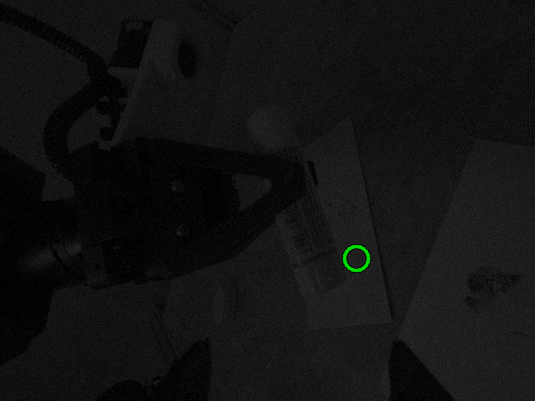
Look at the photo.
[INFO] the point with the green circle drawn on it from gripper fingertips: 0.209 m
